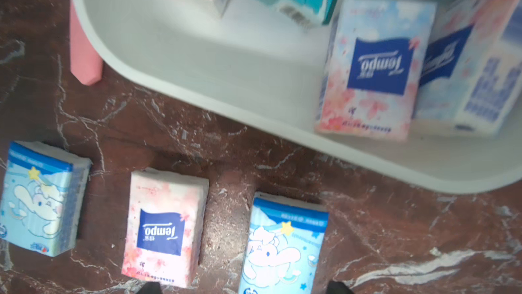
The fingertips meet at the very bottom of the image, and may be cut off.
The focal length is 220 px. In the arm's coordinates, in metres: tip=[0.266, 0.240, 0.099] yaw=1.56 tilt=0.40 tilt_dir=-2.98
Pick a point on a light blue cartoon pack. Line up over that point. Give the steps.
Light blue cartoon pack: at (289, 224)
Where the gripper would land: (250, 236)
Gap right in the picture ≈ 0.026 m
Gap up in the picture ≈ 0.009 m
Picture right, in the arm's axes = (cos(yaw), sin(yaw)) = (cos(1.56), sin(1.56)) = (0.011, 1.000)
Picture up, in the arm's axes = (-sin(yaw), cos(yaw)) = (-1.000, 0.011)
Move = gap right × picture right + gap up × picture up = 0.026 × (0.011, 1.000) + 0.009 × (-1.000, 0.011) = (-0.009, 0.026) m
Target = tip + move = (0.266, 0.240) + (-0.009, 0.026) = (0.257, 0.266) m
Distance to move = √((-0.009)² + 0.026²) = 0.028 m
Lined up already (within 0.02 m)? 0.028 ≥ 0.02, so no
